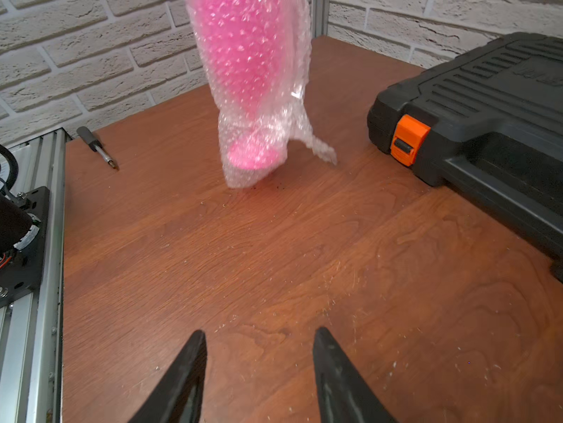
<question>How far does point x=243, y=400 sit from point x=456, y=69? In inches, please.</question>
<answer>approx 16.4 in</answer>
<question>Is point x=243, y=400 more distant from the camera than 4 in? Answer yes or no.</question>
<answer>yes</answer>
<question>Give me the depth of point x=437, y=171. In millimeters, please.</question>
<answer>Estimated at 284 mm.</answer>
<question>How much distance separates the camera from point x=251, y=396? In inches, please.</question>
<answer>Looks like 7.6 in.</answer>
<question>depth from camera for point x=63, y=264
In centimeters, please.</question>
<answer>About 28.4 cm.</answer>
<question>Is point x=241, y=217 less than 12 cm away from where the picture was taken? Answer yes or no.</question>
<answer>no</answer>
